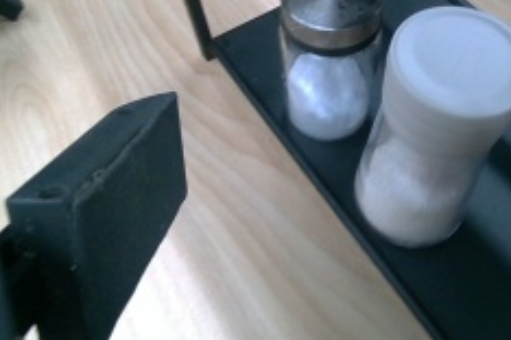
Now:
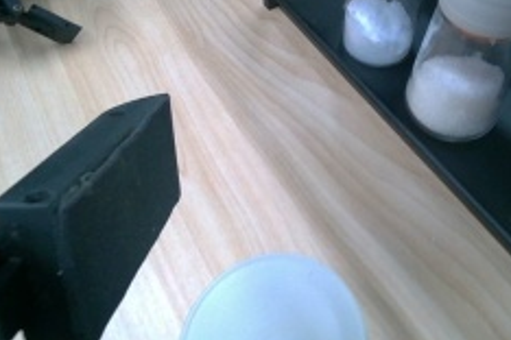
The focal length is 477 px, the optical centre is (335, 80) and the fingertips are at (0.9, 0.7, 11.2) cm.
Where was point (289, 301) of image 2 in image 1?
out of view
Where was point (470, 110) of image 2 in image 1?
[427, 219]
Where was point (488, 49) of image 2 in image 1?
[443, 160]
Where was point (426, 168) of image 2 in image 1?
[379, 275]
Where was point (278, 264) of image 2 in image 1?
out of view
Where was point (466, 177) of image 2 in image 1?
[425, 292]
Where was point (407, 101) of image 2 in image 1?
[356, 197]
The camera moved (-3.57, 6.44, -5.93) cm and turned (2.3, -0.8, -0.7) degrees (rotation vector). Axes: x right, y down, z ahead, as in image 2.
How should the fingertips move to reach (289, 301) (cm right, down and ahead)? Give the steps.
In image 1: out of view, so can't triangulate
Depth by eye ≈ 14.7 cm
Right of the camera = (x - centre x) × depth / focal length = (289 - 335) × 14.7 / 477 = -1.4 cm
Down from the camera = (y - centre y) × depth / focal length = (301 - 80) × 14.7 / 477 = 6.8 cm
Offset = (right, down, depth) - fingertips = (-1.4, 6.8, 14.7) - (0.9, 0.7, 11.2) = (-2.3, 6.1, 3.5) cm
Would closing now pinch that exact spot? no
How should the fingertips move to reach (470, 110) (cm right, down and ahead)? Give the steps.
In image 1: (427, 219)
Lens distortion: small
Corrected for the turn = (427, 219) rotated by (-2.3, 0.8, 0.7) degrees = (433, 242)
Parallax in y = 242 - 110 = 132 px
Pixels from centre = 242 - 80 = 162 px
Depth = (focal length × move down - pixels from centre × move ahead) / parallax = (477 × 6.44 - 162 × (-5.93)) / 132 = (3071.88 - (-960.66)) / 132 = 4032.54 / 132 = 30.5 cm
Right of the camera = (x - centre x) × depth / focal length = (470 - 335) × 30.5 / 477 = 8.6 cm
Down from the camera = (y - centre y) × depth / focal length = (110 - 80) × 30.5 / 477 = 1.9 cm
Offset = (right, down, depth) - fingertips = (8.6, 1.9, 30.5) - (0.9, 0.7, 11.2) = (7.7, 1.2, 19.3) cm
Would closing now pinch that exact spot? no
